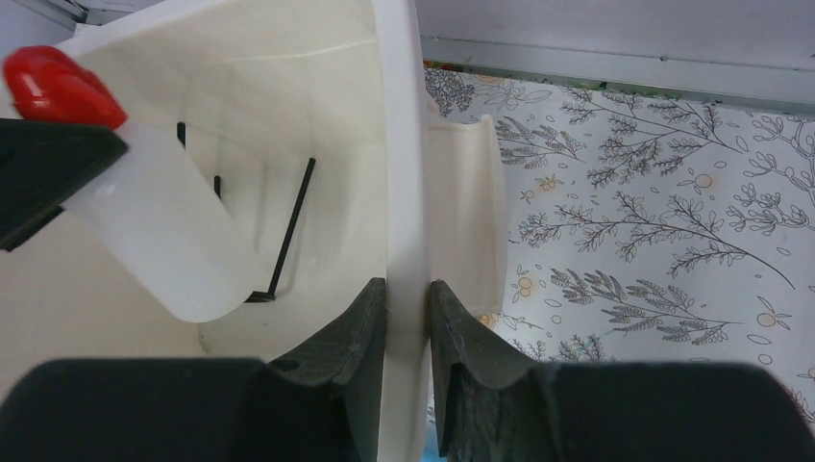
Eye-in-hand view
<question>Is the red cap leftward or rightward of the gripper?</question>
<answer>Left.</answer>
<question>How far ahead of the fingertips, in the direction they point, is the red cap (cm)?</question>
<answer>About 6.6 centimeters.</answer>
